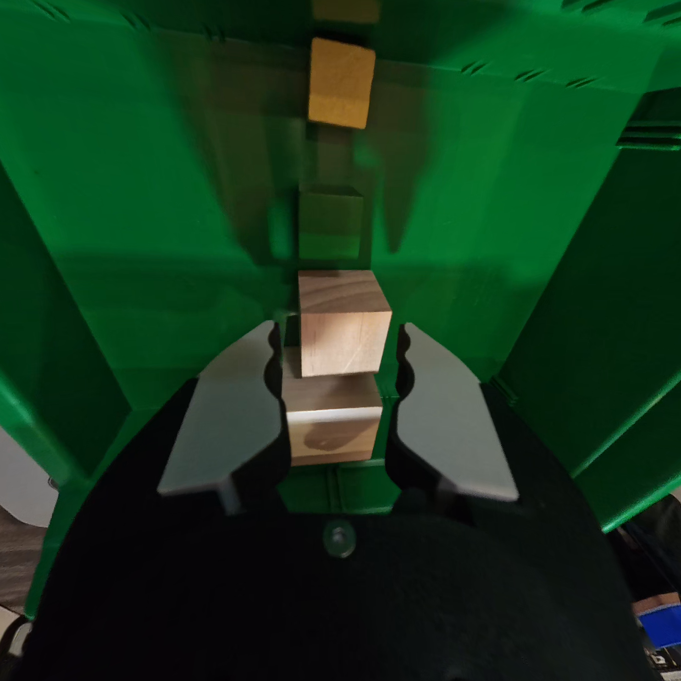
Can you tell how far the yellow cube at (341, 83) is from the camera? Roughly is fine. about 4 inches
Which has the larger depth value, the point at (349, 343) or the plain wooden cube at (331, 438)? the plain wooden cube at (331, 438)
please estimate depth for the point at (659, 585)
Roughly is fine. about 53 inches
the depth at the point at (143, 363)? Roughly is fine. about 7 inches
